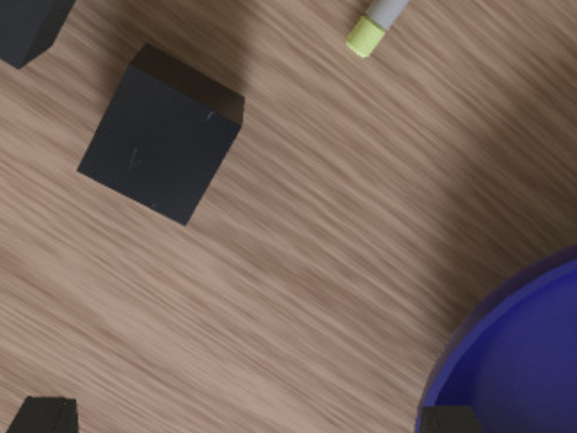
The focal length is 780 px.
From the spot at (153,373), how far is the block seen at (164,133) (centimeters)?
=> 9.9 centimetres
What is the Euclidean distance between the spot at (160,263) and the spot at (332,409) (centimeters)?
=> 8.0 centimetres
which one is more distant the spot at (393,350) or the block seen at (164,133)
=> the spot at (393,350)
